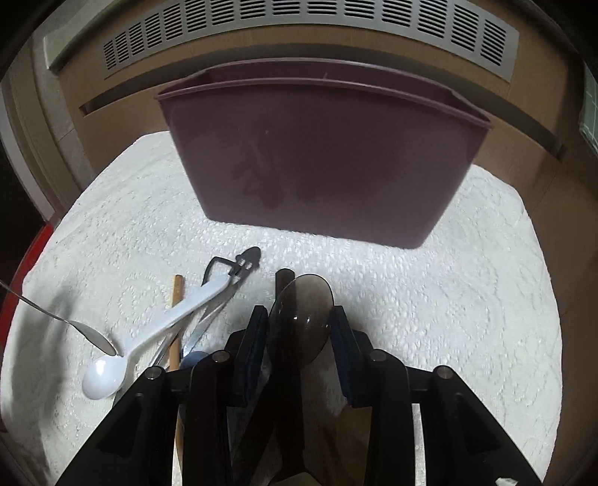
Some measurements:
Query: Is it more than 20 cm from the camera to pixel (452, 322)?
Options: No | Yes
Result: No
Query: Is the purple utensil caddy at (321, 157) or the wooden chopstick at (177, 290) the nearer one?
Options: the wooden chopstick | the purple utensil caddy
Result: the purple utensil caddy
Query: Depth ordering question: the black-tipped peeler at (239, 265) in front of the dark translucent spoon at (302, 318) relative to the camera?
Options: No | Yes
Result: No
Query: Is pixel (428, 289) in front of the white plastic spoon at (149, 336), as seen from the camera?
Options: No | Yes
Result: No
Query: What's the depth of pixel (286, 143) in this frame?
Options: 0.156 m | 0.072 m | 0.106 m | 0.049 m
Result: 0.106 m
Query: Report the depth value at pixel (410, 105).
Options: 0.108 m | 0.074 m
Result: 0.074 m
